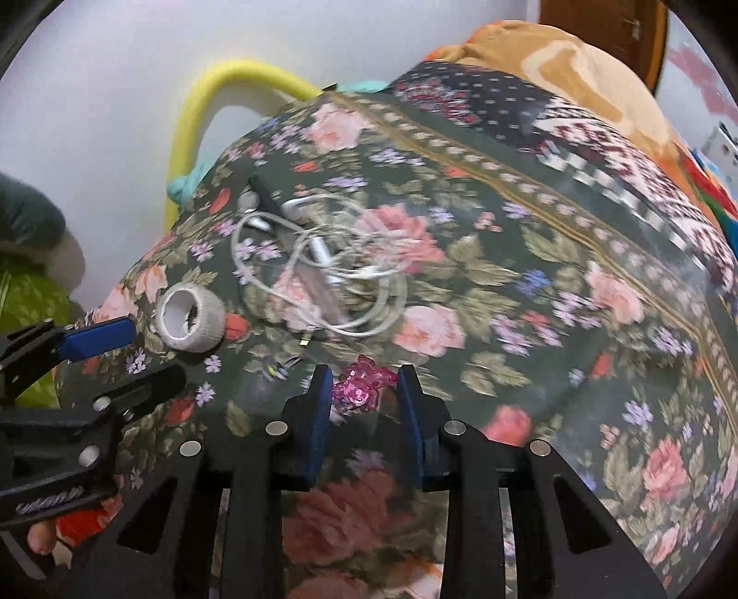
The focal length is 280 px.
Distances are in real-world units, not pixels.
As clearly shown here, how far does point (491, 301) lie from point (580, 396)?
7.8 cm

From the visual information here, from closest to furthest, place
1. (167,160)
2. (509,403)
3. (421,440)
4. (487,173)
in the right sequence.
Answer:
1. (421,440)
2. (509,403)
3. (487,173)
4. (167,160)

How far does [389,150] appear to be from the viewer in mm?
224

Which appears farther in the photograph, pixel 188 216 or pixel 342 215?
pixel 188 216

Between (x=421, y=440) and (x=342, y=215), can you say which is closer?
(x=421, y=440)

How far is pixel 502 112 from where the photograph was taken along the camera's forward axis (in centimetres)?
20.4

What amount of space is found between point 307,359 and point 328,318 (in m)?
0.025

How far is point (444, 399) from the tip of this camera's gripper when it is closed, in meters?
0.039

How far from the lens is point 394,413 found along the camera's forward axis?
4.63 inches

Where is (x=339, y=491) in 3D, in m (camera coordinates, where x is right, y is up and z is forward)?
(-0.008, -0.075, 0.097)

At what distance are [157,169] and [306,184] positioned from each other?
680mm

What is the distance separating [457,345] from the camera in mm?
133

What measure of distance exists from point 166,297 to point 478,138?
27.5 centimetres

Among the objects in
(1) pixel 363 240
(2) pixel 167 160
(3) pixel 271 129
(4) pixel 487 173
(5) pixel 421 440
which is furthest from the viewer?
(2) pixel 167 160

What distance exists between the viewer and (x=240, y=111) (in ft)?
2.043

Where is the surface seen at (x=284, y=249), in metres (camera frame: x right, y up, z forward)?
(-0.045, 0.033, 0.164)

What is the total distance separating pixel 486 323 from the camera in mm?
137

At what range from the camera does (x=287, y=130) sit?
22.6 cm

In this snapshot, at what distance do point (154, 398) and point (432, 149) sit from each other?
0.876ft

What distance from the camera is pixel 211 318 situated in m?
0.132

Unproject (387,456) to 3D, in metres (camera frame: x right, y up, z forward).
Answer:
(0.011, -0.062, 0.104)

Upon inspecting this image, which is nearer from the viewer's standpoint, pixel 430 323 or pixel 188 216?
pixel 430 323

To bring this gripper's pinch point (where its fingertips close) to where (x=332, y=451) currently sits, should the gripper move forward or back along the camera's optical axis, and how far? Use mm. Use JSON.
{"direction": "back", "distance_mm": 19}

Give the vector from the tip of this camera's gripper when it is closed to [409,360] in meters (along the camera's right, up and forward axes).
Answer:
(0.023, 0.010, 0.005)

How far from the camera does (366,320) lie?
15.2 cm

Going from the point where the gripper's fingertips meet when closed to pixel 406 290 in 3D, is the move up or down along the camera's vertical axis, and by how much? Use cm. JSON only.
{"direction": "up", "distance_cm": 4.5}

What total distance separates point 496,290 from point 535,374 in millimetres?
55
